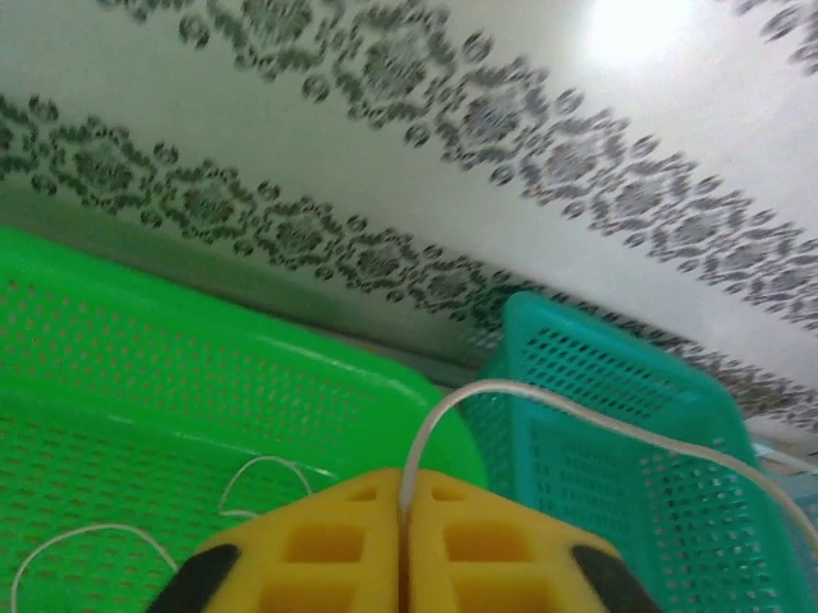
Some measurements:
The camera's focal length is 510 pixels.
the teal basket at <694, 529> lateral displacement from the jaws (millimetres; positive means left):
-246
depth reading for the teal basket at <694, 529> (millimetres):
421
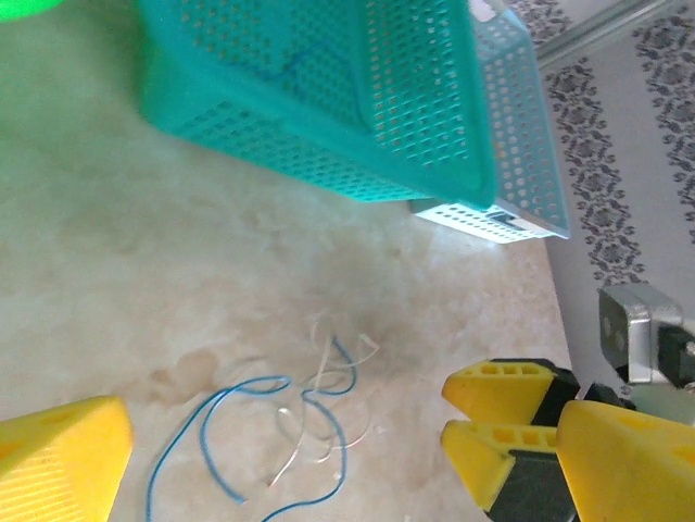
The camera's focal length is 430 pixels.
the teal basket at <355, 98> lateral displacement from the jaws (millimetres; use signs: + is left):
-11
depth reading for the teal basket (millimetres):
396
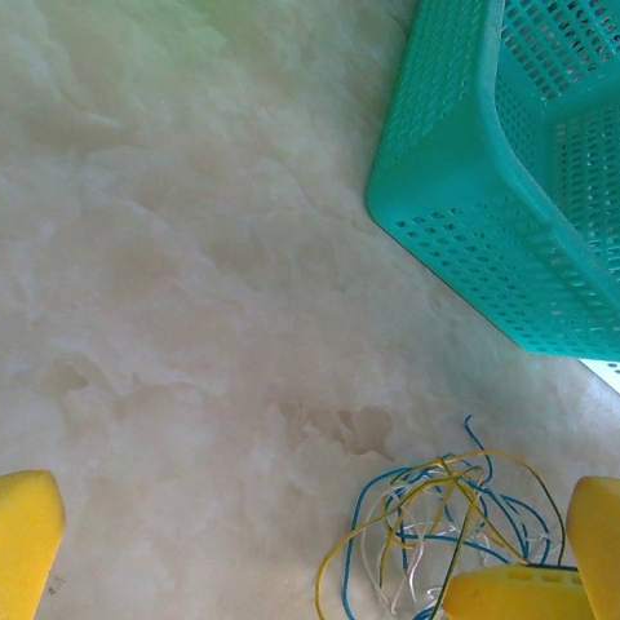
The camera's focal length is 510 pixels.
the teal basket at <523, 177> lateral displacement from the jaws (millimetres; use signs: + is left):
-86
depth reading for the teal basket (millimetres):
208
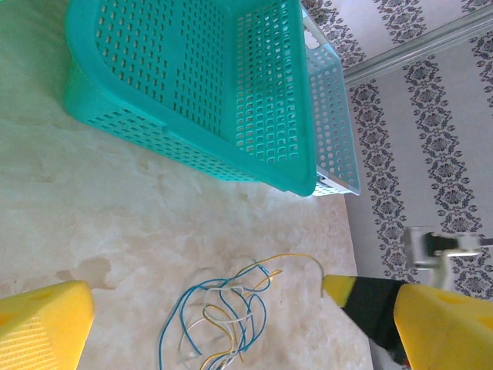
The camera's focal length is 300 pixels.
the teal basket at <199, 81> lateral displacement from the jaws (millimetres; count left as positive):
55
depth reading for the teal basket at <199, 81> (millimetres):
370
